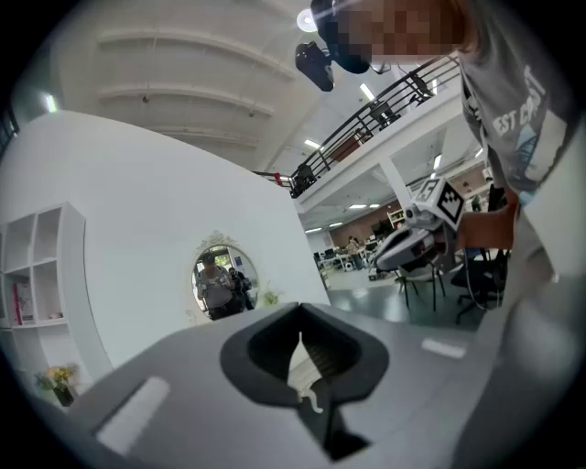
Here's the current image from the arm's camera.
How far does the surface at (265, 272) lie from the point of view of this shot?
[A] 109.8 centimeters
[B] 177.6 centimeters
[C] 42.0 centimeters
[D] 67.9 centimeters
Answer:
A
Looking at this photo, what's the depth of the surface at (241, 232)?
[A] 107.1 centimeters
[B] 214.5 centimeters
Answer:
A
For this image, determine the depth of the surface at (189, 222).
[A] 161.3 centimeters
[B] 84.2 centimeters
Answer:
B
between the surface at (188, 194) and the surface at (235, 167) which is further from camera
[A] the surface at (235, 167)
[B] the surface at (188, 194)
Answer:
A
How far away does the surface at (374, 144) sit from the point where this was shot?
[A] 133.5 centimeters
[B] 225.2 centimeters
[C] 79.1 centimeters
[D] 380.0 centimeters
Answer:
B
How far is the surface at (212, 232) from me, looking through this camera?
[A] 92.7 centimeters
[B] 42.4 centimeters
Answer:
A
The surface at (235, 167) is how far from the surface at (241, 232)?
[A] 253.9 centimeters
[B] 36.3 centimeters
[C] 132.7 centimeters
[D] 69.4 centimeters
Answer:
D
